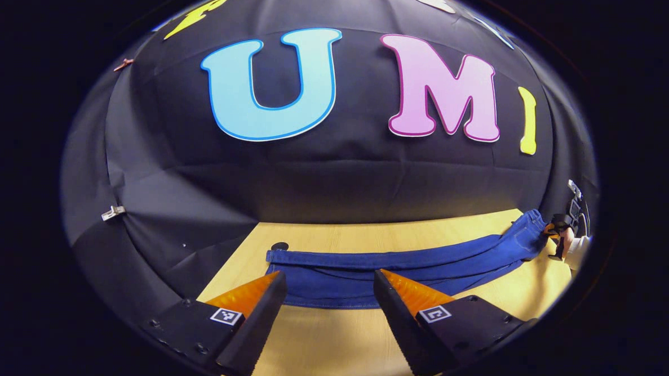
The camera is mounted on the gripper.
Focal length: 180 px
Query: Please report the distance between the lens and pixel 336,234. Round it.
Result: Approximately 53 centimeters.
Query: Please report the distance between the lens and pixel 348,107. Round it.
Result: Approximately 33 centimeters.
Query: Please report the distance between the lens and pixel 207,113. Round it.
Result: Approximately 32 centimeters.
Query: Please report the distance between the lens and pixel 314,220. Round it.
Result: Approximately 56 centimeters.
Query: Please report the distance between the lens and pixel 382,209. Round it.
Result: Approximately 51 centimeters.
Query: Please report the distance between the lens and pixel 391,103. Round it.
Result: Approximately 32 centimeters.
